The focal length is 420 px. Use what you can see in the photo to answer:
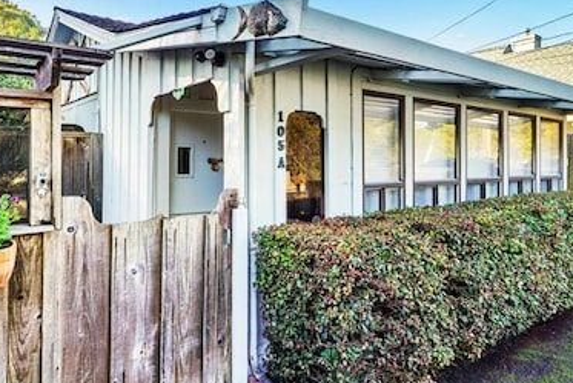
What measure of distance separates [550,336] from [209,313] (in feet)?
12.7

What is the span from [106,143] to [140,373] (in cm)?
382

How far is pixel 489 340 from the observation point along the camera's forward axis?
14.0 feet

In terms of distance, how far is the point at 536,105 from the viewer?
320 inches

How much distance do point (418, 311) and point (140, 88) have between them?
3694 millimetres

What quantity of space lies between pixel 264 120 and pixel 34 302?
2421 millimetres

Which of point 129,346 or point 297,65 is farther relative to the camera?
point 297,65

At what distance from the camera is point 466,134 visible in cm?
672

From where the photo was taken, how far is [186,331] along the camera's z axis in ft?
9.92

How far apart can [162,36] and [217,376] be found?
2.79m

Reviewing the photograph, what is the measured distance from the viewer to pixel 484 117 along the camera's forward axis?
7.19 meters

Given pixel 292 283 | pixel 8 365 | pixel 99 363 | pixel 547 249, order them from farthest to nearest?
pixel 547 249, pixel 292 283, pixel 99 363, pixel 8 365

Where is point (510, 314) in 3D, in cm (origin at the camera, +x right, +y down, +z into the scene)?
(203, 112, 443)

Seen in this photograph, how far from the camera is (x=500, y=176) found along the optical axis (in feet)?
24.8

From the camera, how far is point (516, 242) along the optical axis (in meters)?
4.59

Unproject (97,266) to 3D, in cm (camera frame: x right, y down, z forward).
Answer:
(-117, 46, 250)

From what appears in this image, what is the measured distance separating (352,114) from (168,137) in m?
2.30

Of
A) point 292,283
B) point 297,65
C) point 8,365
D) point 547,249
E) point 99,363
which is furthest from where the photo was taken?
point 547,249

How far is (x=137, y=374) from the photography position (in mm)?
2769

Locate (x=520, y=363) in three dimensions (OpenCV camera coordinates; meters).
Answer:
(2.07, 1.54, 4.39)

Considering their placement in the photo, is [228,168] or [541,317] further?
[541,317]

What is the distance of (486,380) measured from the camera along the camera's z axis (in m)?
4.03
